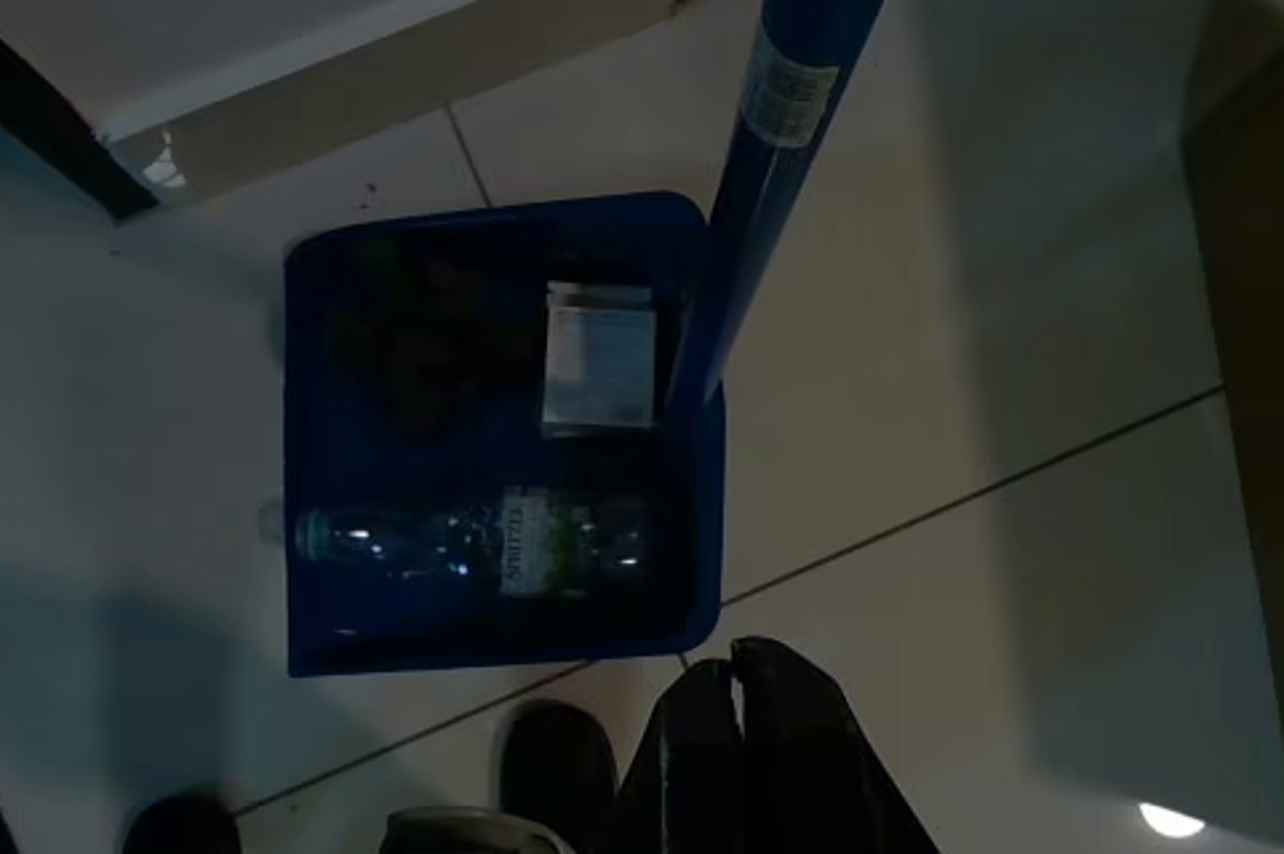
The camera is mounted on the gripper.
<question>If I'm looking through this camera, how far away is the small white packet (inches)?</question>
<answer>26 inches</answer>
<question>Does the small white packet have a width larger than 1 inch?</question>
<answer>Yes</answer>
